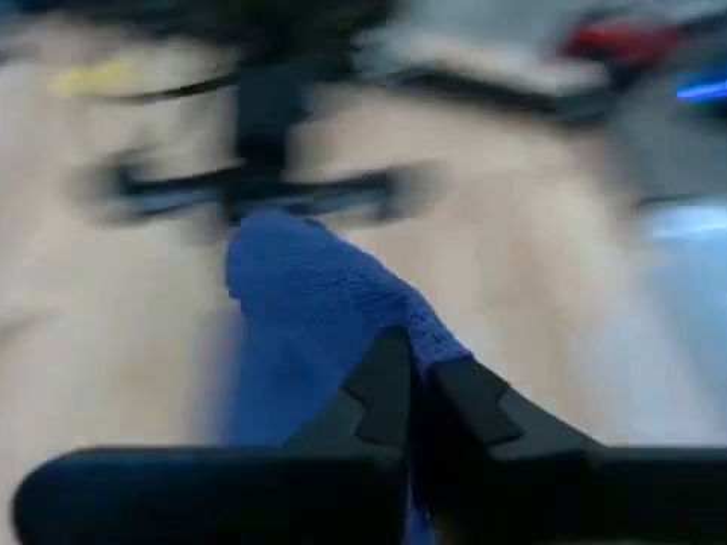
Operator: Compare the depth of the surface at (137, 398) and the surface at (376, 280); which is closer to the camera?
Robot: surface at (376, 280)
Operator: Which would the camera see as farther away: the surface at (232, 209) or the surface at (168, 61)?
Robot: surface at (168, 61)
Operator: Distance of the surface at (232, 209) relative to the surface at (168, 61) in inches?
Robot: 14.7
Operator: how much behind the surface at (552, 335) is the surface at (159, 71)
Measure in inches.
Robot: 3.0
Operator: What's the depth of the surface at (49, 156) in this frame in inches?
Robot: 16.4
